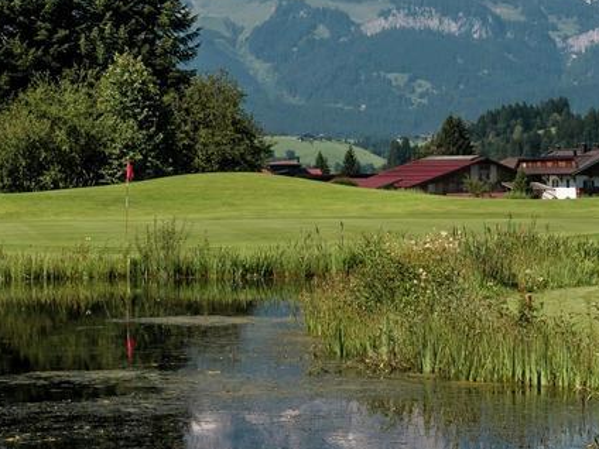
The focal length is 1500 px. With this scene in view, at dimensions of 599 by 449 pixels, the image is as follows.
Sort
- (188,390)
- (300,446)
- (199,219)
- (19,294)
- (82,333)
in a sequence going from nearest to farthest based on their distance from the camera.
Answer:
(300,446)
(188,390)
(82,333)
(19,294)
(199,219)

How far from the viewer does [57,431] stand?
1033 inches

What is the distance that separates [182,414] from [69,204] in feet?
173

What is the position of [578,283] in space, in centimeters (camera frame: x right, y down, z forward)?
(790, 167, 4222)

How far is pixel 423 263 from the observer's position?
132 ft

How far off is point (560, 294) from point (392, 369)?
7746 millimetres

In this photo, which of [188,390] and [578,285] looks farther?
[578,285]

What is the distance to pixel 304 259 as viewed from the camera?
5153cm

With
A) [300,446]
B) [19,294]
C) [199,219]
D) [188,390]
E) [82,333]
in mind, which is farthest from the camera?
[199,219]

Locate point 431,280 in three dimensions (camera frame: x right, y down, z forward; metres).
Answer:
(3.29, 1.39, 37.38)

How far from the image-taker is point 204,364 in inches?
1317

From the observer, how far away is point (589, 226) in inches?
2653

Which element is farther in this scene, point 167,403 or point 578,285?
point 578,285

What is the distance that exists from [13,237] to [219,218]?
1506cm

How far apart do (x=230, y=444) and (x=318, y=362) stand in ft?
28.8

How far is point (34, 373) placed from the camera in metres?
32.8

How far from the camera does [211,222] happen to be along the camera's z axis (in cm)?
6942

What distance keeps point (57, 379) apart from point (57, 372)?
1012 millimetres

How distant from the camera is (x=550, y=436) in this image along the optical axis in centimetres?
2490

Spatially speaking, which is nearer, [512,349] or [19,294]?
[512,349]

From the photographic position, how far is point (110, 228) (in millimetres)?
65411

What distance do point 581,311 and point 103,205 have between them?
157 ft

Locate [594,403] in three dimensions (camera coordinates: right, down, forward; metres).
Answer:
(5.51, 3.35, 27.93)
